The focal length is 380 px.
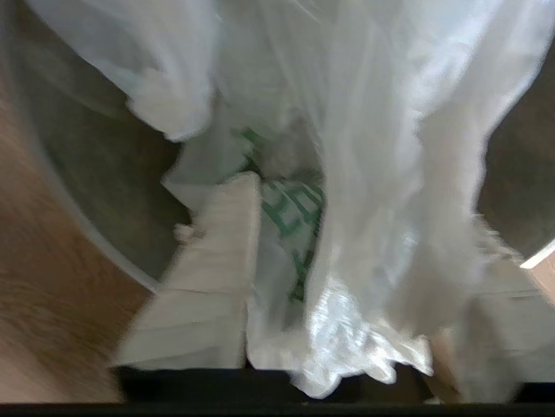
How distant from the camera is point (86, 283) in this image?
57.6 centimetres

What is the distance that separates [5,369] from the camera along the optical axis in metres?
0.69

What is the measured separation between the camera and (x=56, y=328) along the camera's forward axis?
2.067ft

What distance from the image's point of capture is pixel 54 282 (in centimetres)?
57.5

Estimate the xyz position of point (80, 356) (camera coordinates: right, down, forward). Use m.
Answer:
(-0.334, 0.252, 0.670)

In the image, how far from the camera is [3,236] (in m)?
0.53

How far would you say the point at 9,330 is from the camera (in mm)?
635

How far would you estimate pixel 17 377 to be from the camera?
0.70 meters

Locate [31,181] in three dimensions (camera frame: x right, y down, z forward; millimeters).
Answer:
(-299, -33, 486)

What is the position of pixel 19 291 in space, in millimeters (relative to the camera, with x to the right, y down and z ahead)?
(-378, 122, 587)

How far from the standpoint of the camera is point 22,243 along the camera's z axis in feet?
1.77

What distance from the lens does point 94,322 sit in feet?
2.04
